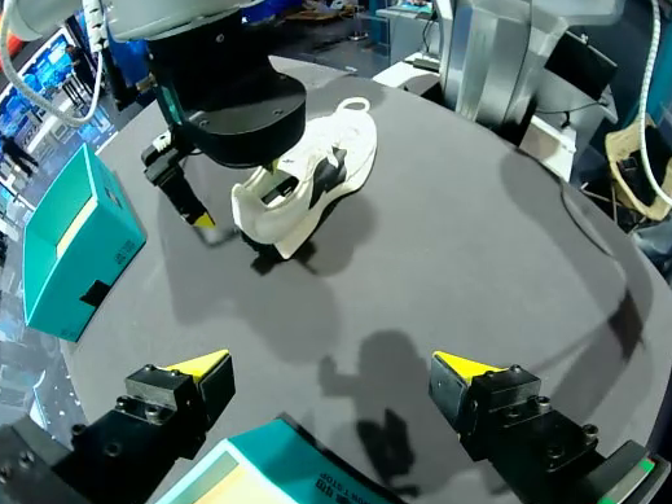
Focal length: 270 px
Query: What's the depth of the shoe near (315, 175) in this frame? Report lengths in inches. Answer in a sentence.
Result: The distance from the camera to the shoe near (315, 175) is 13.6 inches.
Query: Of the point at (330, 271) and the point at (387, 55), which lies nearer to the camera? Answer in a sentence.
Result: In this photo, of the point at (330, 271) and the point at (387, 55), the one closer to the camera is the point at (330, 271).
Query: Where along the depth axis is the point at (338, 324), counting from the camera? Report lengths in inches. Answer in a sentence.
Result: In camera coordinates, the point at (338, 324) has a depth of 13.3 inches.
